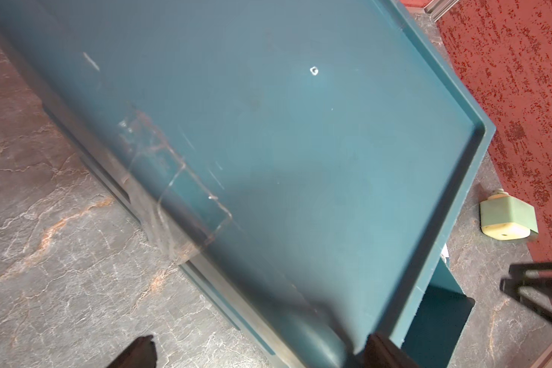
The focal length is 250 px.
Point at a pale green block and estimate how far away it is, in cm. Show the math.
Position in the image: (507, 218)
Opposite edges: (506, 192), (510, 240)
Size in the image = sqrt((510 - 506)^2 + (240 - 192)^2) = 48 px
Physical size: about 8.6 cm
Depth = focal length * physical size / size in the image = 250 * 8.6 / 48 = 44.8 cm
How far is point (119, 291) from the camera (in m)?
0.27
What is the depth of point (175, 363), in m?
0.27
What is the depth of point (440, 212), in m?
0.14
